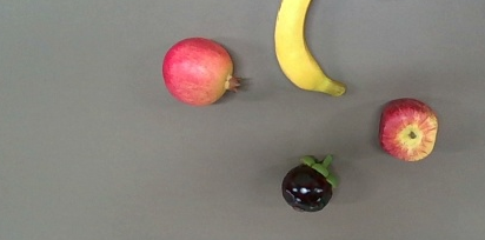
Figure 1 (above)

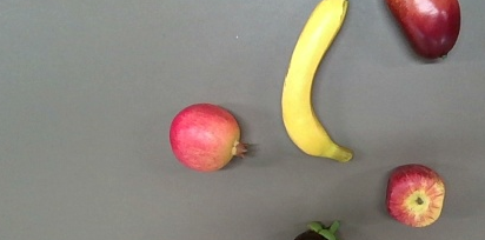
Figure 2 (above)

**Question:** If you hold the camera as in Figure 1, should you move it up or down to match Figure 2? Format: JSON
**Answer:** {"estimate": "up"}

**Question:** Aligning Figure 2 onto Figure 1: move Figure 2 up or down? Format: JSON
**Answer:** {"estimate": "up"}

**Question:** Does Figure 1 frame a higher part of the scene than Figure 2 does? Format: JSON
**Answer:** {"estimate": "no"}

